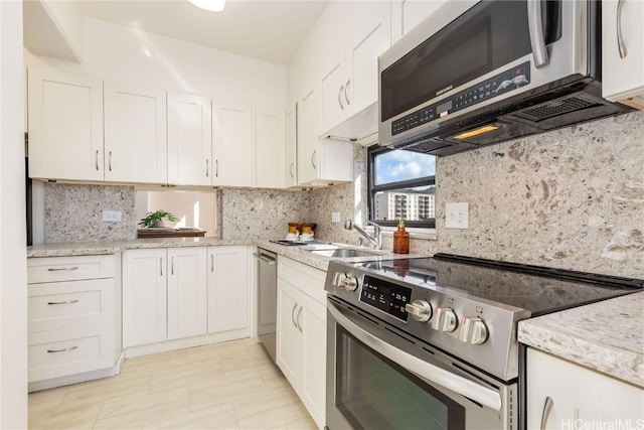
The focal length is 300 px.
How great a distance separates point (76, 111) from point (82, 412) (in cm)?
204

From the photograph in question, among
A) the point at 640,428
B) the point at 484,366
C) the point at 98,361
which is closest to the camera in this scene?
the point at 640,428

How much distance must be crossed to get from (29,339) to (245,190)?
1876 millimetres

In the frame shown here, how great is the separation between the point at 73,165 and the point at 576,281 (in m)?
3.03

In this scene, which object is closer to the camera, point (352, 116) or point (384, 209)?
point (352, 116)

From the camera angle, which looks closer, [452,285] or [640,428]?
[640,428]

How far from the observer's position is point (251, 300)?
9.18 feet

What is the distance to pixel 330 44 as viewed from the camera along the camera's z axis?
2.10 metres

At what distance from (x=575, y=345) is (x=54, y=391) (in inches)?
108

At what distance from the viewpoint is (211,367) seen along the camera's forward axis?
2260 millimetres

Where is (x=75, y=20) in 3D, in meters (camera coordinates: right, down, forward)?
(-1.80, -1.42, 2.23)

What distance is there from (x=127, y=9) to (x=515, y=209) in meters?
2.96

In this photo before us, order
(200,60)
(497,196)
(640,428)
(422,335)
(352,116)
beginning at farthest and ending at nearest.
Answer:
(200,60) → (352,116) → (497,196) → (422,335) → (640,428)

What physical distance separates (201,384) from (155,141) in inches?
74.5

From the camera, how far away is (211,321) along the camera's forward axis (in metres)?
2.65

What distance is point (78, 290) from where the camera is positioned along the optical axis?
2.04m

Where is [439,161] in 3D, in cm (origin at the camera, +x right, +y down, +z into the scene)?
(63, -28, 162)

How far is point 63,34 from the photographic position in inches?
79.4

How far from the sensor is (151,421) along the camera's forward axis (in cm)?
166

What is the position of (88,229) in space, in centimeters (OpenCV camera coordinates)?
(-197, 12, 257)

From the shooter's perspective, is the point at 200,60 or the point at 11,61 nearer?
the point at 11,61

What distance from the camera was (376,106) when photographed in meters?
1.59

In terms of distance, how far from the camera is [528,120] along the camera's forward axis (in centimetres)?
104
